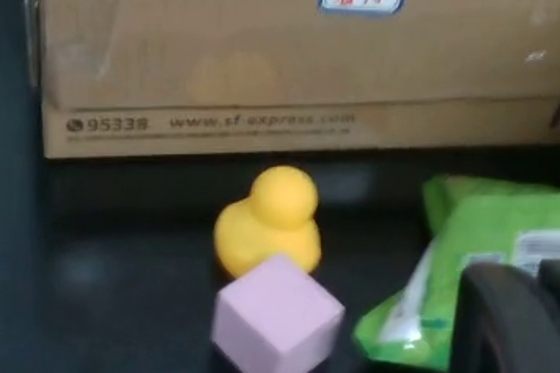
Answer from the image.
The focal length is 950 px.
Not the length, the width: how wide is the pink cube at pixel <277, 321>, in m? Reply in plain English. Side to side, the width of the pink cube at pixel <277, 321> is about 0.047 metres.
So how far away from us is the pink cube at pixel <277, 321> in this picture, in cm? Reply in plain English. The distance from the camera to the pink cube at pixel <277, 321> is 37.5 centimetres.
